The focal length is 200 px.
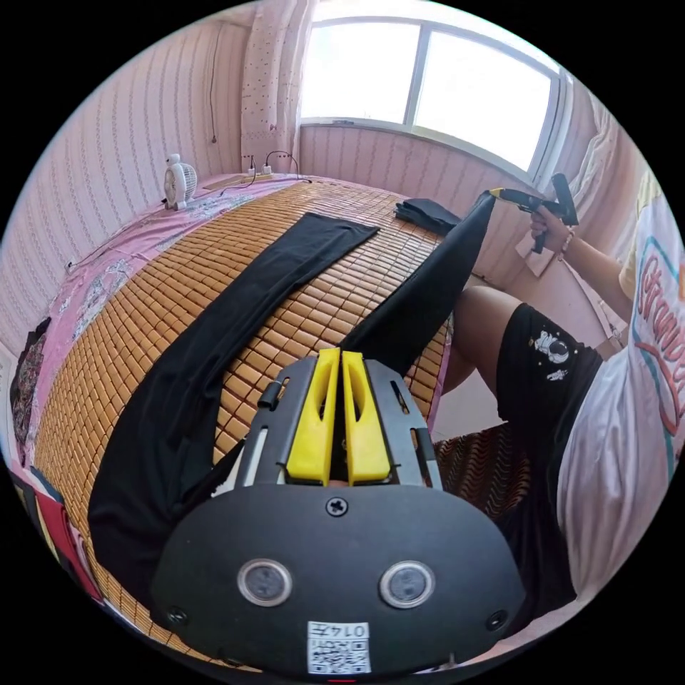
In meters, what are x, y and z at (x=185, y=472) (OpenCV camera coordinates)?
(-0.241, 0.186, 0.211)

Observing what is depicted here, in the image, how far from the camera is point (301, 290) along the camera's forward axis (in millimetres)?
439

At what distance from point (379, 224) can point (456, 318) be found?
0.472 metres

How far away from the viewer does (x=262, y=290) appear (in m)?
0.430

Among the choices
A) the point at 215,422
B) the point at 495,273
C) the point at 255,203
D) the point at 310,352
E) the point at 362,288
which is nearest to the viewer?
the point at 215,422

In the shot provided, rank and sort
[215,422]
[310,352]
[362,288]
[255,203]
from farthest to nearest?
[255,203]
[362,288]
[310,352]
[215,422]

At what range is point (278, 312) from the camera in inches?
15.84

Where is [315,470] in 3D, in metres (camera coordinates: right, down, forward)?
(-0.010, 0.041, 0.061)

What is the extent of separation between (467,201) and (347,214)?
1.317 m

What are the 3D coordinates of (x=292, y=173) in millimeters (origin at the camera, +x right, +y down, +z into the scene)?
(-491, -1665, 1425)

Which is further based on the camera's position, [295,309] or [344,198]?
[344,198]

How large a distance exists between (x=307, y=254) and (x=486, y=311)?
485mm

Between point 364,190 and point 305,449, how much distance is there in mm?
1345

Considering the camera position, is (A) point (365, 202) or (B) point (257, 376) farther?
(A) point (365, 202)

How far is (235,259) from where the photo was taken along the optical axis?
49.8 centimetres

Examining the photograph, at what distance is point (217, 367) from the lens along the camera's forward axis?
30.9 centimetres

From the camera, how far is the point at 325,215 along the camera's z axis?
0.695m

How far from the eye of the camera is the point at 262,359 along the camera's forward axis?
341 mm

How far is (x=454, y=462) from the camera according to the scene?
53.3 centimetres

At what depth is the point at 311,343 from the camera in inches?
14.50

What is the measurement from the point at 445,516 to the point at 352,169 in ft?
7.100

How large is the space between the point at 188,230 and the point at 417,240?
941 mm
